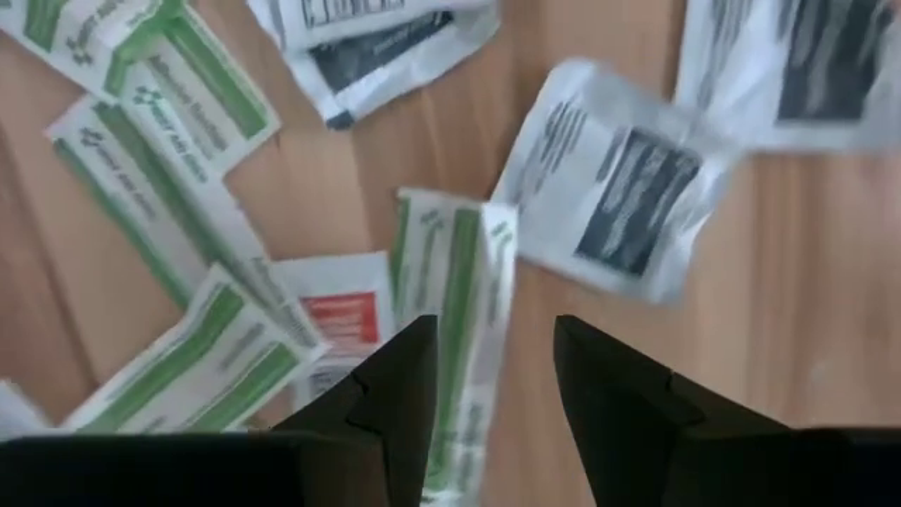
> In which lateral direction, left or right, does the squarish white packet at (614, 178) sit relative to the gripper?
right
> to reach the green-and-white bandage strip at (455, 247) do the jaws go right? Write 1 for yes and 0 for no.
0
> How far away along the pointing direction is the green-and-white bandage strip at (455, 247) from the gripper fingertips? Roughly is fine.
~2cm
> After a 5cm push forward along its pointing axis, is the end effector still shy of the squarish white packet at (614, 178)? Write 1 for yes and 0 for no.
0
